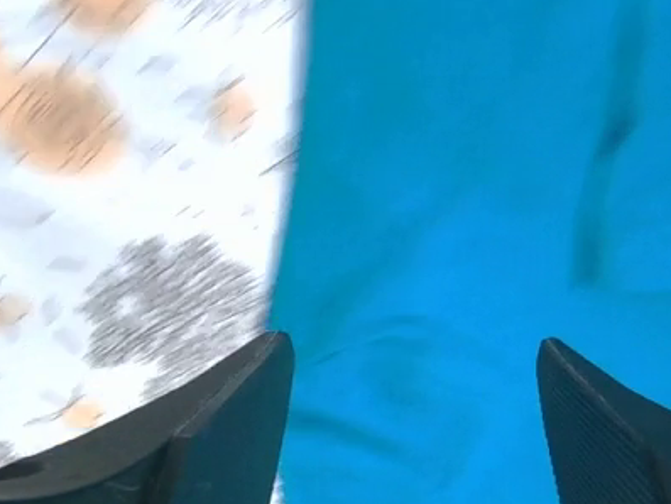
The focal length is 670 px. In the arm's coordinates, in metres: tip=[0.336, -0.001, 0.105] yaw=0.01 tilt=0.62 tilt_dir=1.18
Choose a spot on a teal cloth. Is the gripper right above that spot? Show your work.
Teal cloth: at (636, 109)
Spot straight below the gripper: (345, 253)
Gap right in the picture ~ 0.100 m
Gap up in the picture ~ 0.047 m
Picture right, in the arm's axes = (cos(yaw), sin(yaw)) = (cos(0.01), sin(0.01)) = (1.000, 0.010)
Picture up, in the arm's axes = (-sin(yaw), cos(yaw)) = (-0.010, 1.000)
Move = gap right * picture right + gap up * picture up = 0.100 * (1.000, 0.010) + 0.047 * (-0.010, 1.000) = (0.100, 0.048) m
Target = tip + move = (0.336, -0.001) + (0.100, 0.048) = (0.436, 0.047) m
Distance to move = sqrt(0.100**2 + 0.048**2) = 0.111 m
Lined up (within 0.02 m)? 0.111 >= 0.02, so no
